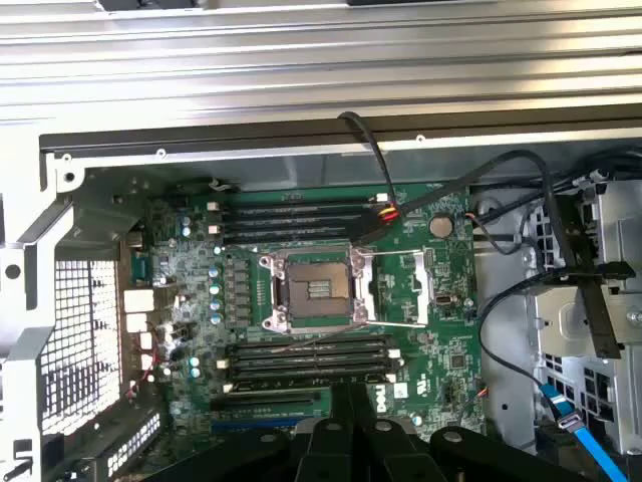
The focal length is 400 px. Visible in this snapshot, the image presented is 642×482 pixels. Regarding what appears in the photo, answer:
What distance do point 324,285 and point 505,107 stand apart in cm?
24.8

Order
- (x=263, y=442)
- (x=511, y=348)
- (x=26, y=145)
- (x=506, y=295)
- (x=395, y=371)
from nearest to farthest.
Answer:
(x=263, y=442) < (x=26, y=145) < (x=506, y=295) < (x=395, y=371) < (x=511, y=348)

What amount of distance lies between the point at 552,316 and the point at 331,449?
246mm

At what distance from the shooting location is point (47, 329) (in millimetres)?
216

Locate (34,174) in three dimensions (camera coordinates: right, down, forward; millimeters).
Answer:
(-151, -38, 206)

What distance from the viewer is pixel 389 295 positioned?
1.178ft

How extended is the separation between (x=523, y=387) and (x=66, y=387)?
0.37 metres

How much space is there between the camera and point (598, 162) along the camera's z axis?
0.29m

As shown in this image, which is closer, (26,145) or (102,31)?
(26,145)

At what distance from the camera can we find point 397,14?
0.39 meters

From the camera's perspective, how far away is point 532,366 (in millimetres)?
372

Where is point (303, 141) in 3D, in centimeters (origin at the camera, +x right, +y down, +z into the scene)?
(-0.9, -5.6, 21.0)

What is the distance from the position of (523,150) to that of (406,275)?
156 mm

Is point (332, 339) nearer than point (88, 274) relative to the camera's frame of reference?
No

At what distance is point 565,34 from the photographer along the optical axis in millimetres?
393

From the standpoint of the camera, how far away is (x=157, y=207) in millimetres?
357

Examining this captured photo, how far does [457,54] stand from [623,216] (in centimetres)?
21.6

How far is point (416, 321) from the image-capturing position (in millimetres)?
358

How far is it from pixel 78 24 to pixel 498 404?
1.795 feet

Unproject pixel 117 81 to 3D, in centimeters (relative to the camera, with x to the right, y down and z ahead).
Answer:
(-19.8, -16.0, 38.2)

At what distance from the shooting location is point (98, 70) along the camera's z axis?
0.38 m

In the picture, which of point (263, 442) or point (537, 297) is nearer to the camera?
point (263, 442)

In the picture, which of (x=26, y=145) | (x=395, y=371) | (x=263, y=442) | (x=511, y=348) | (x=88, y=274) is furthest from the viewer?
(x=511, y=348)
